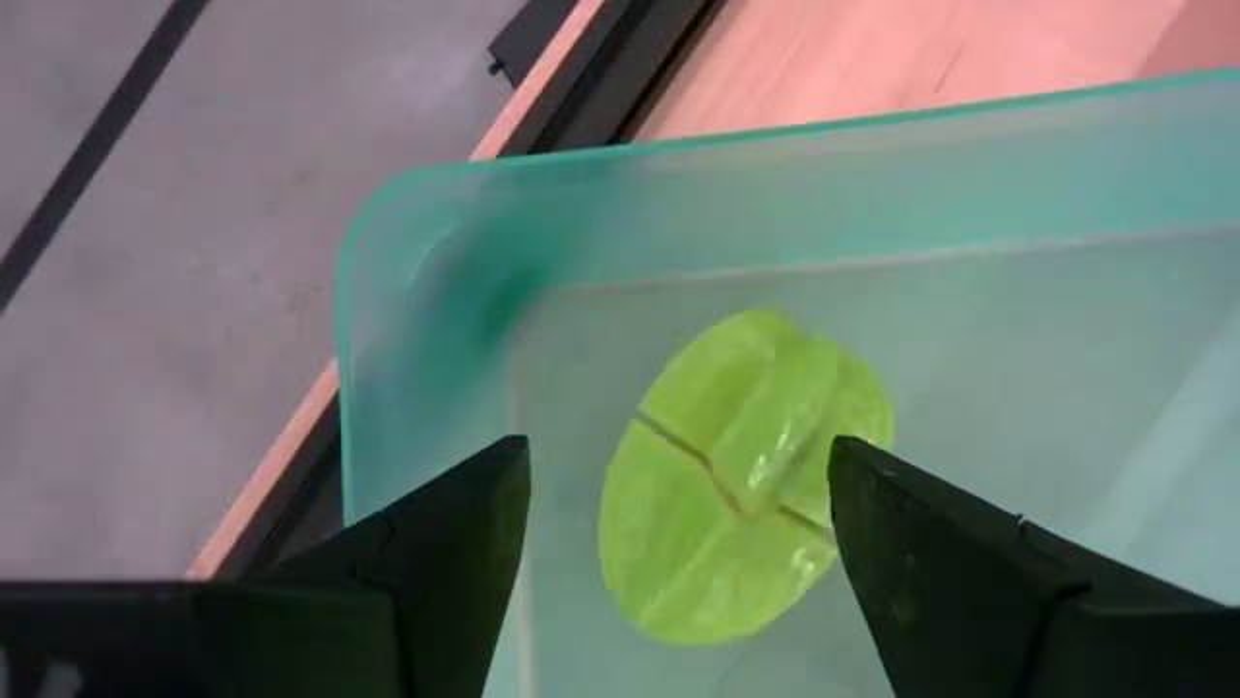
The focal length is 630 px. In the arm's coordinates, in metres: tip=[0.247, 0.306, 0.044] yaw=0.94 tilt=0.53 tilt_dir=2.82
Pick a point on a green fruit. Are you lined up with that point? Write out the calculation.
Green fruit: pixel (717, 539)
Where the gripper would land: (689, 463)
Error right in the image ≈ 0.005 m
Error up in the image ≈ -0.014 m
Image right, in the arm's axes = (cos(yaw), sin(yaw)) = (cos(0.94), sin(0.94)) = (0.590, 0.808)
Image up, in the arm's axes = (-sin(yaw), cos(yaw)) = (-0.808, 0.590)
Move = error right × image right + error up × image up = 0.005 × (0.590, 0.808) + (-0.014) × (-0.808, 0.590) = (0.014, -0.004) m
Target = tip + move = (0.247, 0.306) + (0.014, -0.004) = (0.261, 0.302) m
Length of the move = √(0.014² + (-0.004)²) = 0.015 m
Lined up (within 0.02 m)? 0.015 < 0.02, so yes
